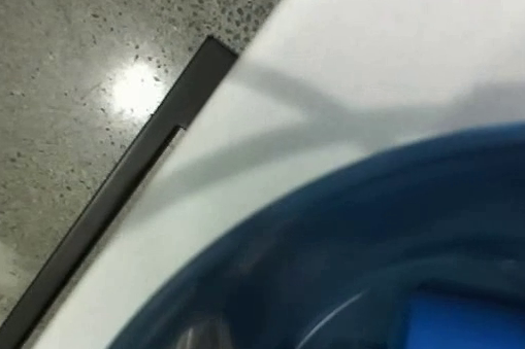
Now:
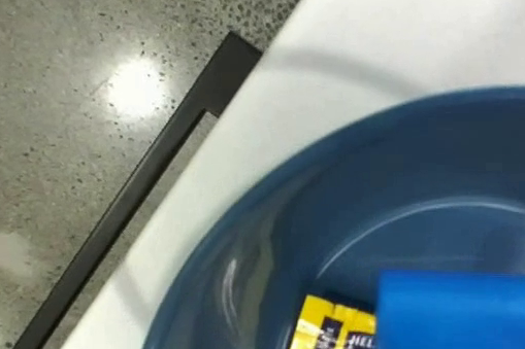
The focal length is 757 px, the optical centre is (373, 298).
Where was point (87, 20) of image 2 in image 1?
[79, 21]
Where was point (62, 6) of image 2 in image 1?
[53, 6]
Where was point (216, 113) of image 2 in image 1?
[191, 131]
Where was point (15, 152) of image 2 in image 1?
[2, 158]
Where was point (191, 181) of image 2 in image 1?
[140, 225]
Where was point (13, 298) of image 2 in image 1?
out of view
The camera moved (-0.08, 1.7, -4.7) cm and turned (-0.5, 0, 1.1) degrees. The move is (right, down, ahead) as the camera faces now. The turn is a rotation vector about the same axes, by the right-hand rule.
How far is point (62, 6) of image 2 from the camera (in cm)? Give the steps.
Match in image 1: (53, 6)
Lens distortion: small
Without the rotation = (53, 6) rotated by (0.5, 0, -1.1) degrees = (46, 5)
Disparity in x = 46 - 62 = -16 px
Pixels from centre = 46 - 373 = -327 px
Depth = (focal length × move right - pixels from centre × move ahead) / disparity = (757 × (-0.08) - (-327) × (-4.7)) / (-16) = (-60.56 - 1536.9) / (-16) = -1597.46 / (-16) = 99.8 cm
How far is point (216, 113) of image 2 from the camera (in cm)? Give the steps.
Match in image 1: (191, 131)
Lens distortion: small
Without the rotation = (191, 131) rotated by (0.5, 0, -1.1) degrees = (187, 128)
Disparity in x = 187 - 216 = -29 px
Pixels from centre = 187 - 373 = -186 px
Depth = (focal length × move right - pixels from centre × move ahead) / disparity = (757 × (-0.08) - (-186) × (-4.7)) / (-29) = (-60.56 - 874.2) / (-29) = -934.76 / (-29) = 32.2 cm
